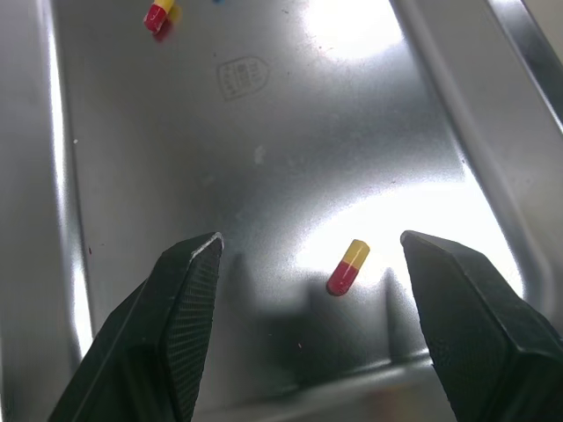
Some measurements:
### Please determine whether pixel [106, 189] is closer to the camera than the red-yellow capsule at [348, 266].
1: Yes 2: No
2

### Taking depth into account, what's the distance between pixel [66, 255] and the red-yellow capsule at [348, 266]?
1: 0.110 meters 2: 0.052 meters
1

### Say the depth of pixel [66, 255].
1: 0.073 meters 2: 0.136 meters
2

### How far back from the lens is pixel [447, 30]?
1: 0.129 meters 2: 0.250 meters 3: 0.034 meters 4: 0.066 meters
1

